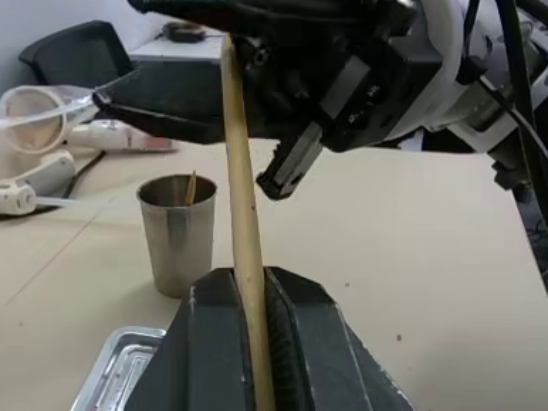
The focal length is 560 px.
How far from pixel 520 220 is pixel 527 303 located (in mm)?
146

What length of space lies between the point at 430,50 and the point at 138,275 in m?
0.339

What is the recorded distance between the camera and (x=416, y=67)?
18.2 cm

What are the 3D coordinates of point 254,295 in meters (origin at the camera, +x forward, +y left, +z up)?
(0.088, 0.003, -0.014)

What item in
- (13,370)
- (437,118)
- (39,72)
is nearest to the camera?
(437,118)

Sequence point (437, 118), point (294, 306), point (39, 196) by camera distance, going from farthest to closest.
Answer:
point (39, 196)
point (437, 118)
point (294, 306)

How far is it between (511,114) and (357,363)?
19.0 centimetres

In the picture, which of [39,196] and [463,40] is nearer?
[463,40]

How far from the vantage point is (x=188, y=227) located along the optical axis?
0.408 metres

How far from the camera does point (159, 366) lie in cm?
6.8

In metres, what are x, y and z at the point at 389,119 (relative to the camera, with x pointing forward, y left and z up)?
(0.199, -0.039, 0.029)

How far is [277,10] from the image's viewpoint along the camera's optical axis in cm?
14.8

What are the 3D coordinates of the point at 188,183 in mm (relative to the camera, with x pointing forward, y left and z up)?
(440, 68, 17)

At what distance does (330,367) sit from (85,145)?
26.84 inches

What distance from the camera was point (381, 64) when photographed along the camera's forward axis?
7.17 inches

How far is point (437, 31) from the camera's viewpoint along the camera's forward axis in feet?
0.640

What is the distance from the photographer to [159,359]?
0.069m

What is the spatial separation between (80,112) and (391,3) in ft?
1.714

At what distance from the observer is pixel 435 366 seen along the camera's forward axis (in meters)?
0.373

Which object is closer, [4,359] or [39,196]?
[4,359]

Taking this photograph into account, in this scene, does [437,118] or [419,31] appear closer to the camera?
[419,31]

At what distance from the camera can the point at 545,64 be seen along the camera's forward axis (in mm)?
253

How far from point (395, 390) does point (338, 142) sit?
5.53 inches
